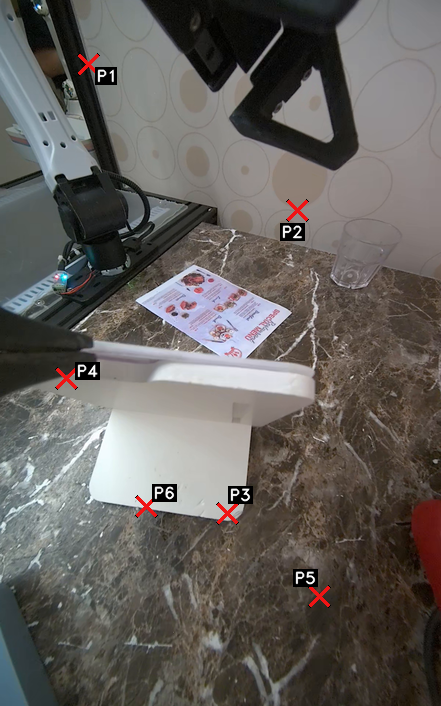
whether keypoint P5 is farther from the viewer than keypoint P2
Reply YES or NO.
NO

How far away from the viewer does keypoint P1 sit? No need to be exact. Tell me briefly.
The depth at keypoint P1 is 0.53 metres.

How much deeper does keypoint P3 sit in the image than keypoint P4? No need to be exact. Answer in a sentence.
The depth gap between keypoint P4 and the farther keypoint P3 is 0.09 metres.

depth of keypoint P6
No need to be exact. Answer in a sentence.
The distance between the lens and keypoint P6 is 0.24 metres.

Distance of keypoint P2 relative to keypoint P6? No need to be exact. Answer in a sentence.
Between keypoint P6 and keypoint P2, the distance is 0.61 metres.

